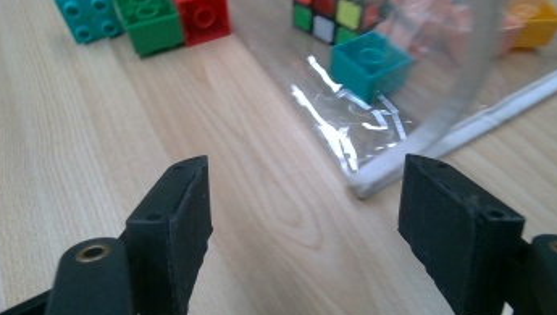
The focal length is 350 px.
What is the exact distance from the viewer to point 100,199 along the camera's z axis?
0.531 feet

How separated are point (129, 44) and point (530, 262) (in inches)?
9.41

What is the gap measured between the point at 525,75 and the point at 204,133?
19.7cm

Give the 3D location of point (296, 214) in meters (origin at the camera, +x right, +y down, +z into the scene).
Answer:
(0.008, 0.025, 0.159)

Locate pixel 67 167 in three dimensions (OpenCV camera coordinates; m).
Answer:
(-0.105, 0.005, 0.172)

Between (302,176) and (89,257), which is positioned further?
(302,176)

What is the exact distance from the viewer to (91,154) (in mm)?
177

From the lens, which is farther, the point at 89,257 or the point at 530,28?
the point at 530,28

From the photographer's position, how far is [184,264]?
74mm

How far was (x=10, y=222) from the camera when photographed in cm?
15.5

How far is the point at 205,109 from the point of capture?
0.196 m

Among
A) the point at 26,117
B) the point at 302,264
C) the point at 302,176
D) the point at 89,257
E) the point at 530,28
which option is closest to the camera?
the point at 89,257

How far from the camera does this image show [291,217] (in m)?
0.158

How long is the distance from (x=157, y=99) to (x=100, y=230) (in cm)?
8.1

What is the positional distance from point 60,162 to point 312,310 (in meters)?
0.140

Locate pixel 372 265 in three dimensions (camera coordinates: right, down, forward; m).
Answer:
(0.038, 0.045, 0.145)

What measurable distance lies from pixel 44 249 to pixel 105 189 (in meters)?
0.034

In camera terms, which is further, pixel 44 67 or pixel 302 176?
pixel 44 67

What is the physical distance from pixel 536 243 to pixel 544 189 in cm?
13.1

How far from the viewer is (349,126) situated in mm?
189

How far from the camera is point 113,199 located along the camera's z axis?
162 millimetres

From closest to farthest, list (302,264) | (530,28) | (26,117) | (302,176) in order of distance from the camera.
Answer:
(302,264) < (302,176) < (26,117) < (530,28)

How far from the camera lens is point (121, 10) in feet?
0.729
